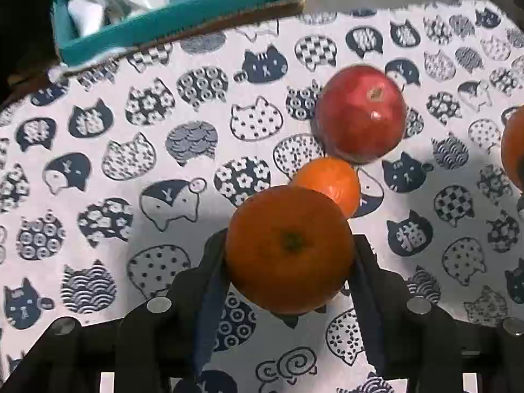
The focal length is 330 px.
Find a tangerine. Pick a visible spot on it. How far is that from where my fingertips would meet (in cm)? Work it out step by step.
Where the fingertips would meet: pixel (285, 243), depth: about 13.1 cm
Tangerine: pixel (289, 244), depth: about 9.3 cm
Ahead = object depth - fingertip depth = 9.3 - 13.1 = -3.8 cm
Right of the fingertips: about 0.1 cm
Down from the fingertips: about -1.0 cm
Straight-line distance = sqrt(ahead^2 + right^2 + down^2) = sqrt((-3.8)^2 + 0.1^2 + (-1.0)^2) = 3.9 cm
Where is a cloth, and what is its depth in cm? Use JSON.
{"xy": [118, 168], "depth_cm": 22.2}
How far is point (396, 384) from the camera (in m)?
0.17
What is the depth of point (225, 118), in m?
0.26
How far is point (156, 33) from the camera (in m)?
0.36
